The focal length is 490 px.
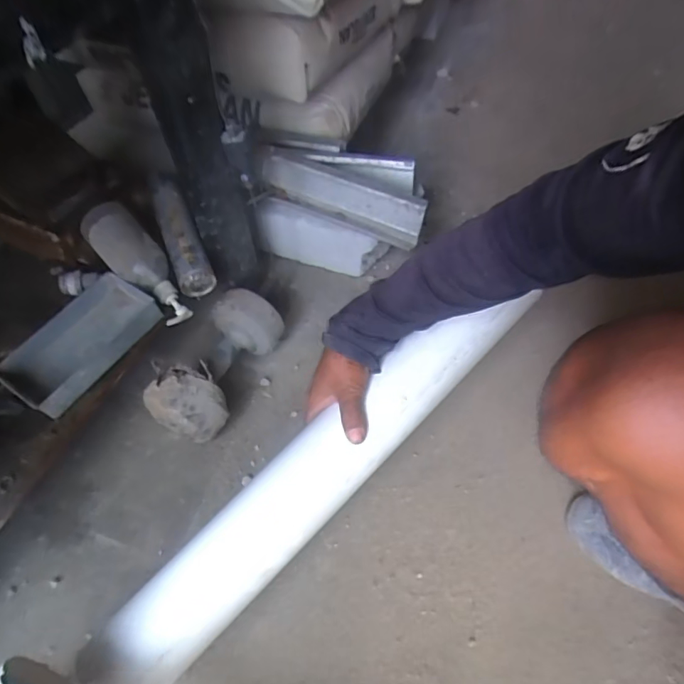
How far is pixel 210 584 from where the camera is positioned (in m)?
0.486

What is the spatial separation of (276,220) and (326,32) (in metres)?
0.311

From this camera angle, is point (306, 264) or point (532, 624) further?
point (306, 264)

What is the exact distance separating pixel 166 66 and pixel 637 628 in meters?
0.807

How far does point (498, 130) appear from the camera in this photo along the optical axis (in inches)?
49.07

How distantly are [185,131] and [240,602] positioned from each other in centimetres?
53.8

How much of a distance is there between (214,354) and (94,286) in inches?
7.97

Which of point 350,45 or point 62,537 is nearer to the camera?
point 62,537

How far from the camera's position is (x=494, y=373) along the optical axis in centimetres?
74.5

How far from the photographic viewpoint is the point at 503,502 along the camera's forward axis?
0.636 meters

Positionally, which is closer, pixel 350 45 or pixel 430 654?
pixel 430 654

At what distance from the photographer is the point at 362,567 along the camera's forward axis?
0.604 metres

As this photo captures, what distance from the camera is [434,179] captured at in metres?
1.025

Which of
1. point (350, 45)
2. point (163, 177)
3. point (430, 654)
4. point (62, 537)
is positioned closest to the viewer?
point (430, 654)

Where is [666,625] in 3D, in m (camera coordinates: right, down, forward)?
(0.359, 0.313, 0.544)

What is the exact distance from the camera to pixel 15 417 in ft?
2.095

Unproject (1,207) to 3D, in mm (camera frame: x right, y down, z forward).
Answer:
(-506, -200, 729)

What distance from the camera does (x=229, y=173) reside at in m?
0.687

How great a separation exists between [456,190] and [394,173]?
22.8 centimetres

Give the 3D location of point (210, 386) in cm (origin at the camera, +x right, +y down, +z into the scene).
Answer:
(-17.9, 6.0, 66.6)

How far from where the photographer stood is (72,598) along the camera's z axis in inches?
24.16

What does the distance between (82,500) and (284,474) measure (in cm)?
35.2

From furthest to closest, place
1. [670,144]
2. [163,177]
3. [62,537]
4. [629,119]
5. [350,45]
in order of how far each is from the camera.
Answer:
[629,119] → [350,45] → [163,177] → [62,537] → [670,144]
